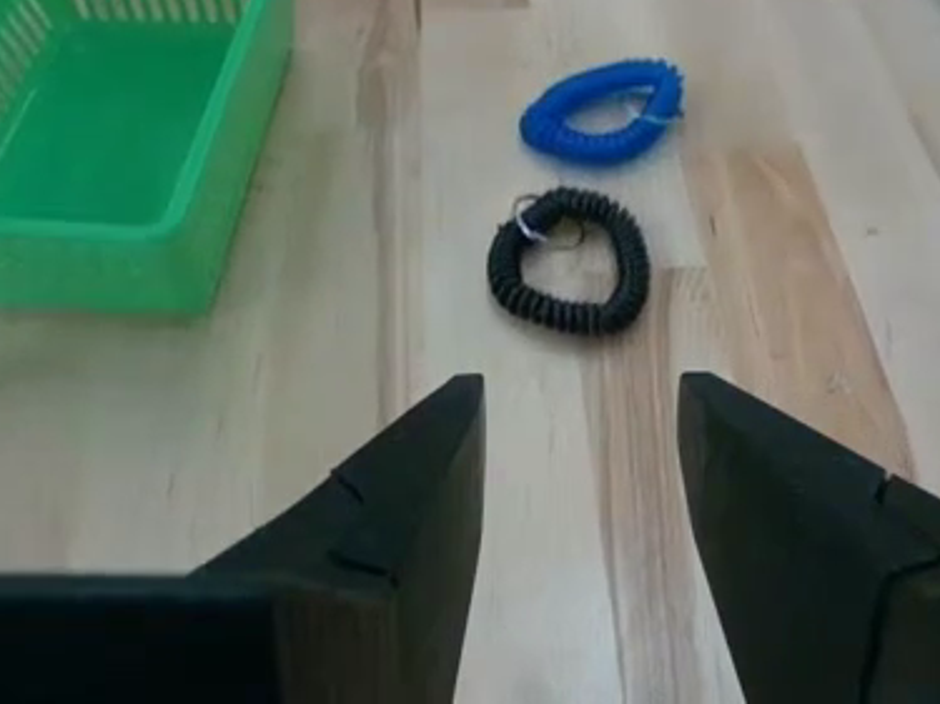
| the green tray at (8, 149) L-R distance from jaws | 180 millimeters left |
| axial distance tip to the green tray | 170 millimeters |
